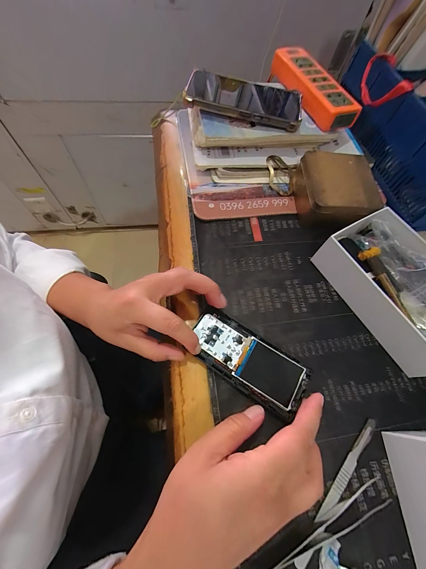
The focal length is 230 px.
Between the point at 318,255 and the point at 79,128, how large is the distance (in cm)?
88.1

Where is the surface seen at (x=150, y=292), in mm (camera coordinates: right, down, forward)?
(-62, 8, 228)

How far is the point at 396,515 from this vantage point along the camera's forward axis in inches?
7.91

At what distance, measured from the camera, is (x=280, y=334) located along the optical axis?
0.260m

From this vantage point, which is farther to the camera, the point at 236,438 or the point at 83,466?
the point at 83,466

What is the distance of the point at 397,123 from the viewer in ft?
1.089

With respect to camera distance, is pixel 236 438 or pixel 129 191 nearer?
pixel 236 438

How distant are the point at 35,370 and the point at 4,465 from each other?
6.9 centimetres

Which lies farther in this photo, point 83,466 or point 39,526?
point 83,466

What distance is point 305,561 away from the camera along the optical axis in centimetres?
18.4

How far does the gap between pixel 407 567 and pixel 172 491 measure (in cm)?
20.5

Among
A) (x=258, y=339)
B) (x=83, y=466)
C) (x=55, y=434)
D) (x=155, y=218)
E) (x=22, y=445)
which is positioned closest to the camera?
(x=22, y=445)

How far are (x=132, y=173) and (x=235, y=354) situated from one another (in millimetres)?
938

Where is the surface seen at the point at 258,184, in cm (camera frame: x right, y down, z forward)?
(6.9, -15.0, 35.0)

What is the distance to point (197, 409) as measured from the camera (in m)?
0.226

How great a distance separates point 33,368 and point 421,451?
0.346m

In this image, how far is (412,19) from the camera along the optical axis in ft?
1.052

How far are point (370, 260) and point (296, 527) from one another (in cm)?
25.3

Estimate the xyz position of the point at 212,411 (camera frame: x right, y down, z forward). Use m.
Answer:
(-0.001, 0.123, 0.226)

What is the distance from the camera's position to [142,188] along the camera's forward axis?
0.996 meters

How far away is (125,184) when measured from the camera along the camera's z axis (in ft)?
3.194

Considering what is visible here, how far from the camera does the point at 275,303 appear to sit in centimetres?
27.5

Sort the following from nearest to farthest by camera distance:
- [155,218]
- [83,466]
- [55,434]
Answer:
[55,434], [83,466], [155,218]
